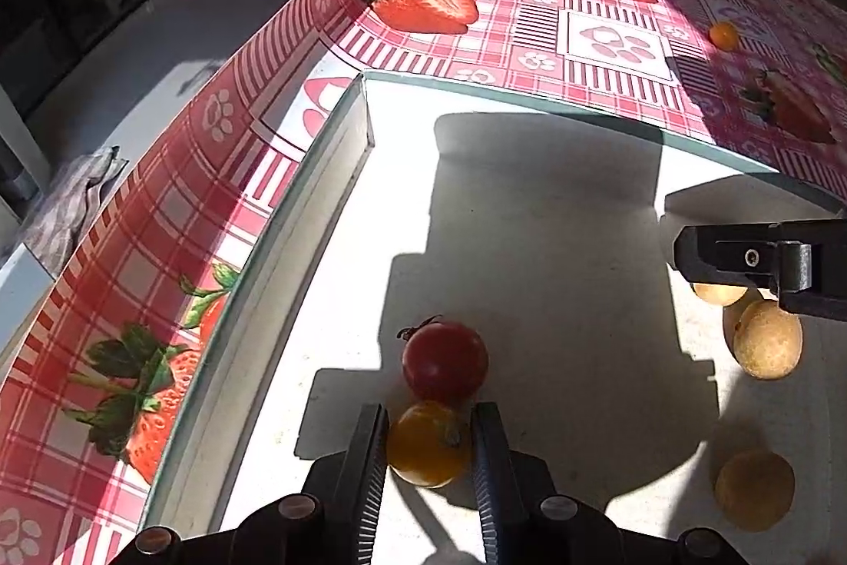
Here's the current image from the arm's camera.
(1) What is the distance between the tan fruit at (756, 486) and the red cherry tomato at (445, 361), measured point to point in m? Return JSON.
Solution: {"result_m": 0.095}
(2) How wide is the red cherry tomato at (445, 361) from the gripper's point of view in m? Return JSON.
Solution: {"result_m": 0.022}
